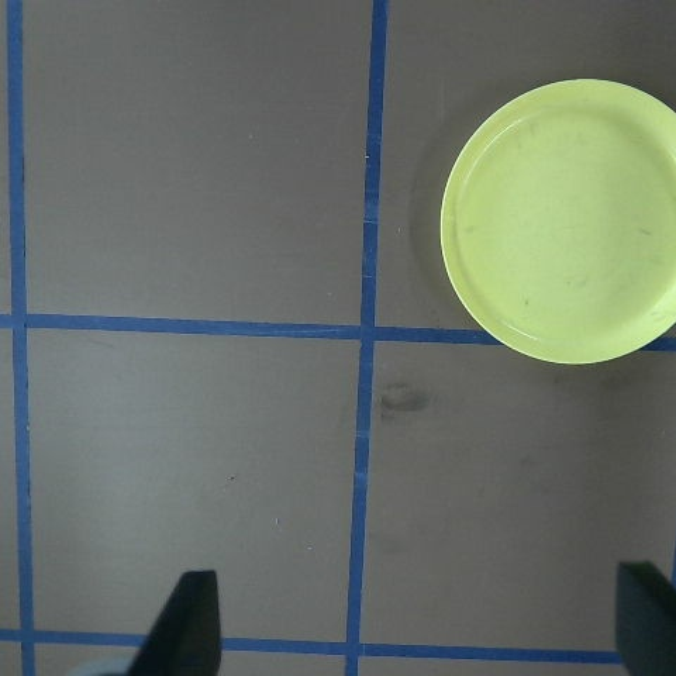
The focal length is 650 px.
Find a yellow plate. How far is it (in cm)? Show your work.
Pixel: (580, 204)
Edge pixels: (580, 80), (580, 362)
Apparent size = 362 − 80 = 282 px
Physical size ≈ 18.5 cm
Depth = focal length × physical size / apparent size = 650 × 18.5 / 282 = 42.6 cm
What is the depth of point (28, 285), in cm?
45.4
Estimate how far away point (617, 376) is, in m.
0.462
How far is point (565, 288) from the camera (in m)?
0.450
